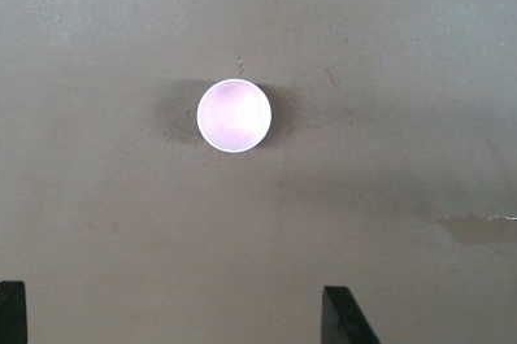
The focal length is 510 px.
Edge to edge, how wide is the cup near (233, 116)? (in millimeters) Just the number.
84

